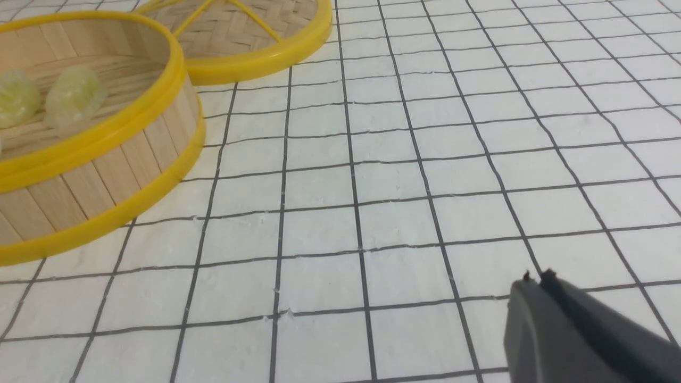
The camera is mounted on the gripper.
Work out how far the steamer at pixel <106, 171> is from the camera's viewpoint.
It's roughly 28.4 cm from the lens.

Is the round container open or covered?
Open, with its lid off

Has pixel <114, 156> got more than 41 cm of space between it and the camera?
No

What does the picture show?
A round, yellow-rimmed basket holding pale green items sits on a white surface with a black grid, with a matching woven lid behind it and a dark gripper at the lower right.

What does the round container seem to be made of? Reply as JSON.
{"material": "bamboo or wood"}

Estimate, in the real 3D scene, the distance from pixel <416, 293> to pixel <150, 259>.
It comes to 15.8 cm.

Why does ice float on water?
Ice is less dense than liquid water.

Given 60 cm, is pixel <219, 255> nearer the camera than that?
Yes

